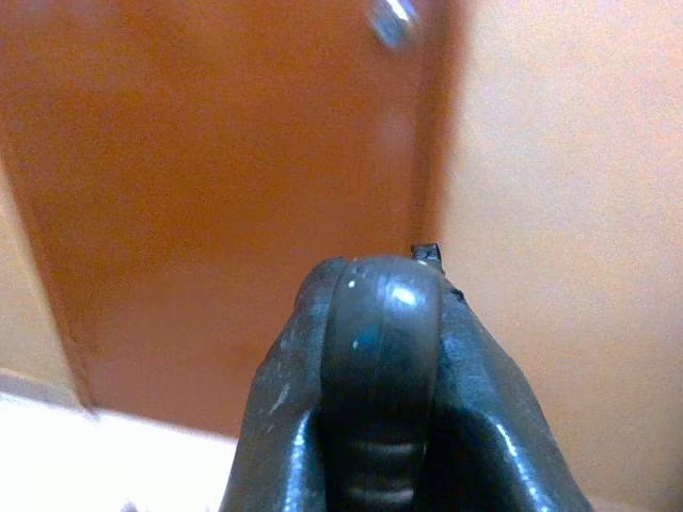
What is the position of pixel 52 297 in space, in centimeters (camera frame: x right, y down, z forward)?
(-65.1, 10.7, 96.6)

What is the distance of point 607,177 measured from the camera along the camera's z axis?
55.5 centimetres

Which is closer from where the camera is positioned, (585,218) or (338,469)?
(338,469)

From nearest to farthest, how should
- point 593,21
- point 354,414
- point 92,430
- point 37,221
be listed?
point 354,414 → point 593,21 → point 37,221 → point 92,430

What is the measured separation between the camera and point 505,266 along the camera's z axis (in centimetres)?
64.8

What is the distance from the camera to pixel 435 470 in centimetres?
6.1

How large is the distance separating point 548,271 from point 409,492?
0.65 meters

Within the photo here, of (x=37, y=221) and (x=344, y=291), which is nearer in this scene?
(x=344, y=291)

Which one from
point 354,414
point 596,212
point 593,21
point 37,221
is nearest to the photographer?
point 354,414

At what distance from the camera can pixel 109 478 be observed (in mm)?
964

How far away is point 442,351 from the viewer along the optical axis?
0.06 meters

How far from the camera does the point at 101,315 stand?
3.125 ft

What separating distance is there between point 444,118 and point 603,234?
270 millimetres

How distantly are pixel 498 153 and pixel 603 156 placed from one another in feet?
0.41

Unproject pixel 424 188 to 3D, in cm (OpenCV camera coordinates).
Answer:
(11.9, -8.9, 62.7)

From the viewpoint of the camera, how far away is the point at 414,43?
1.790ft

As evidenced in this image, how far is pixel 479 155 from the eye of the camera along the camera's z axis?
586 mm

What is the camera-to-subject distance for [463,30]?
52.5 cm

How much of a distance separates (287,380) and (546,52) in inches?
22.59

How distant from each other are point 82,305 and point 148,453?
1.267 ft

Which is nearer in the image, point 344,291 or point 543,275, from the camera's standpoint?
point 344,291

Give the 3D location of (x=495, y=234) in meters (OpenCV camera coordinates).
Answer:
(0.225, -0.023, 0.630)
